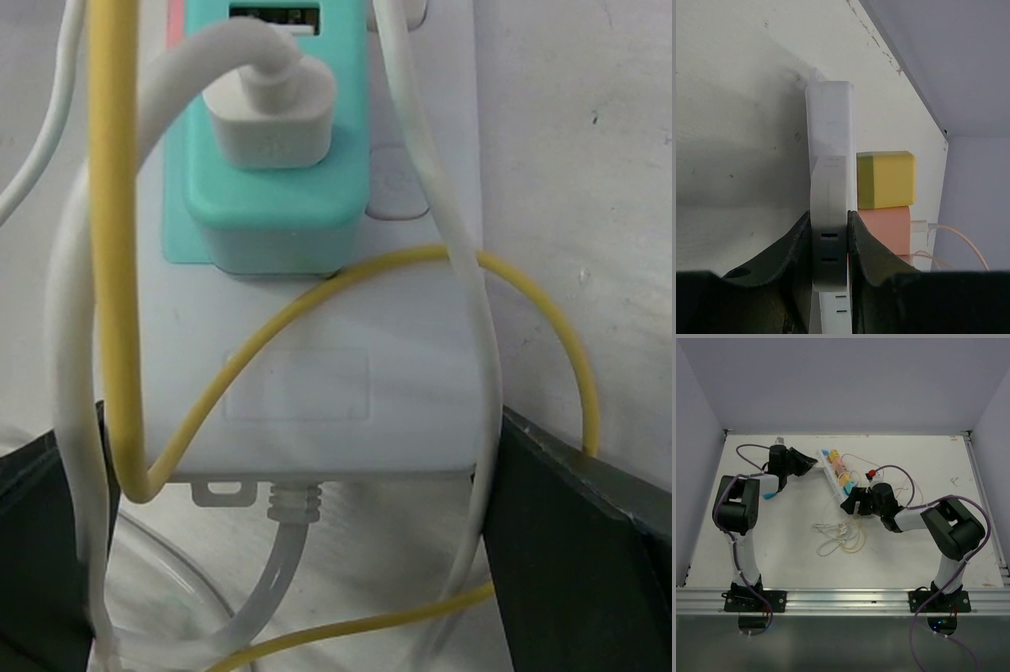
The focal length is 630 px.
What's the distance between the surface at (206, 412) and the teal plug at (266, 186)?
A: 12.1 centimetres B: 19.5 centimetres C: 7.5 centimetres D: 4.6 centimetres

D: 4.6 centimetres

What's the distance between the surface at (208, 441) and the surface at (437, 382)?
A: 4.4 centimetres B: 8.0 centimetres C: 14.4 centimetres D: 2.5 centimetres

A: 4.4 centimetres

What's the distance between the surface at (300, 92) and the surface at (232, 157)?

1.4 centimetres

What's the distance between the surface at (533, 660) and the surface at (551, 634)?

1.1 centimetres

Please report the distance between the lens and the teal plug at (266, 186).
A: 63.4 centimetres B: 17.0 centimetres C: 8.8 centimetres D: 32.8 centimetres

C: 8.8 centimetres

